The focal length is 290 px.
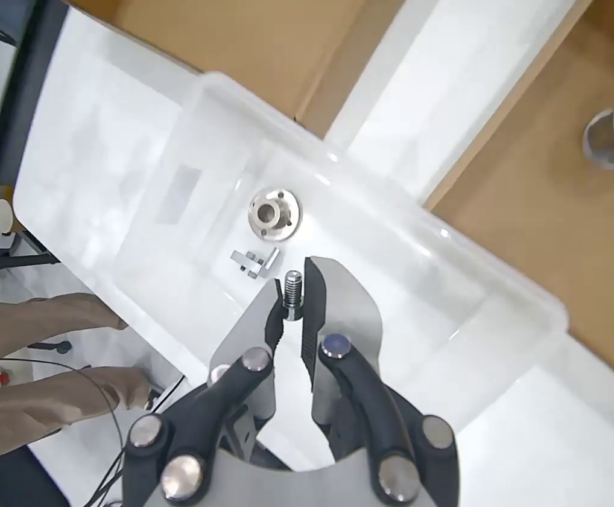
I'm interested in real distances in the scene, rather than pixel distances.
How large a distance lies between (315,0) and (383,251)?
0.253 meters

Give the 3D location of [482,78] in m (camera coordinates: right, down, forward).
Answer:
(0.146, -0.146, 0.238)

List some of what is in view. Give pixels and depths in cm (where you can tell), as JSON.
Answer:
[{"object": "small threaded bolt", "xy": [292, 293], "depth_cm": 11.6}, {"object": "clear plastic bin", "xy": [216, 99]}, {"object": "round metal flange", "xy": [275, 215], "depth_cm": 28.2}, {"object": "small bracket", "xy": [254, 262], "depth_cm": 30.5}]

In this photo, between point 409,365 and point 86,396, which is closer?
point 409,365

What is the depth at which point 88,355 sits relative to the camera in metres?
1.174

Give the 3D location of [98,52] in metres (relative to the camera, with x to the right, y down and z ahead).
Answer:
(-0.266, -0.255, 0.355)

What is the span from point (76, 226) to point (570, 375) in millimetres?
588

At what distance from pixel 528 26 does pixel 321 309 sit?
0.297 metres

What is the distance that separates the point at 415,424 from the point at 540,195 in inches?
9.68

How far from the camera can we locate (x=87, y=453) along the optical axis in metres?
1.286

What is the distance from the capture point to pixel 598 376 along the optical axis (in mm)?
236

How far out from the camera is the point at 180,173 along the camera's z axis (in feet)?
0.809

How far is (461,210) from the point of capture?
0.249 meters

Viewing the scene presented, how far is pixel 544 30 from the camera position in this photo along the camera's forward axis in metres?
0.220

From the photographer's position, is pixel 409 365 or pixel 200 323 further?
pixel 200 323

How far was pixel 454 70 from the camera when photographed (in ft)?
0.799

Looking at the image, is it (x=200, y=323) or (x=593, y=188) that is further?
(x=200, y=323)

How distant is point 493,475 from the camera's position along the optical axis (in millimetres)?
270
